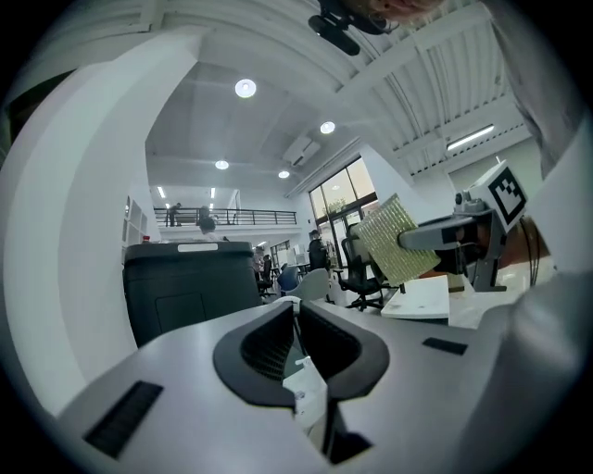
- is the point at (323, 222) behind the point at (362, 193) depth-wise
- yes
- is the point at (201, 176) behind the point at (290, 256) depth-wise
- no
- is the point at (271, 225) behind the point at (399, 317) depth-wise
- yes
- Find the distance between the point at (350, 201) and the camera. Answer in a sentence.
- The camera is separated from the point at (350, 201) by 5.46 meters.
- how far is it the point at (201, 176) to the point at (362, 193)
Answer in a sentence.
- The segment joining the point at (201, 176) and the point at (362, 193) has a length of 6.33 meters.
